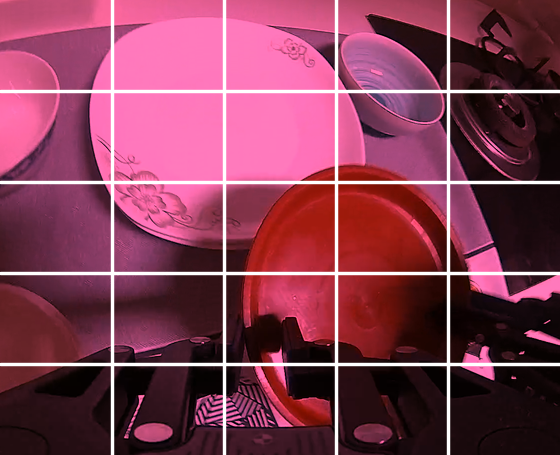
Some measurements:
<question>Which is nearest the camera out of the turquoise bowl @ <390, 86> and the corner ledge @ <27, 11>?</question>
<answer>the corner ledge</answer>
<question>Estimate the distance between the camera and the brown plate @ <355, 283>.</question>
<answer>0.180 m</answer>
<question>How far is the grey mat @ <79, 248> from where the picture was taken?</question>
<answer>0.228 m</answer>
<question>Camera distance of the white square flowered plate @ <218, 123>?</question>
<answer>0.291 m</answer>
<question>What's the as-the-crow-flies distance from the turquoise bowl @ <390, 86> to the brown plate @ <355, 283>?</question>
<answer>0.288 m</answer>
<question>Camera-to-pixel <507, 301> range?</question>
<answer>0.189 m</answer>
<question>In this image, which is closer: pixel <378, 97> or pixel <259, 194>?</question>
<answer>pixel <259, 194></answer>
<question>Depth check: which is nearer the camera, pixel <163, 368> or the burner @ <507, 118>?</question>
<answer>pixel <163, 368></answer>
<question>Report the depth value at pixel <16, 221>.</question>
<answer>0.217 m</answer>
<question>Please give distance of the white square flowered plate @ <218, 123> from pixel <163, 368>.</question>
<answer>0.239 m</answer>
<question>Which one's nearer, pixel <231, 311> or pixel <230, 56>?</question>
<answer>pixel <231, 311></answer>
